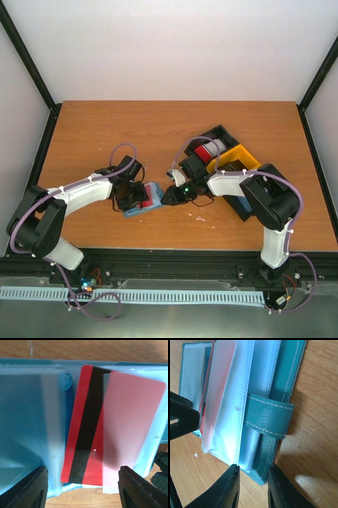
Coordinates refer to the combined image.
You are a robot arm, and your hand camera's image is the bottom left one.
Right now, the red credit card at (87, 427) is 3 cm from the gripper tips.
